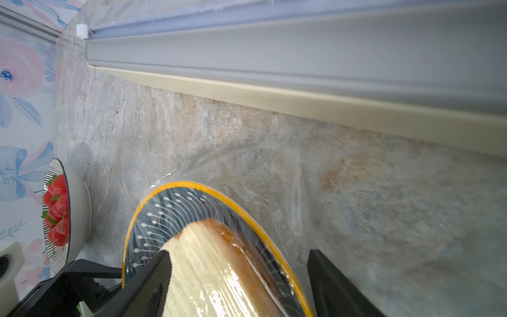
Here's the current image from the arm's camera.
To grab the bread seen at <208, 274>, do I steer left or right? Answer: Left.
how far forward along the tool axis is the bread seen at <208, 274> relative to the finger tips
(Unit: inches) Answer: 0.5in.
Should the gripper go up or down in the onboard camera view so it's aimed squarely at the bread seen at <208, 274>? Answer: Down.
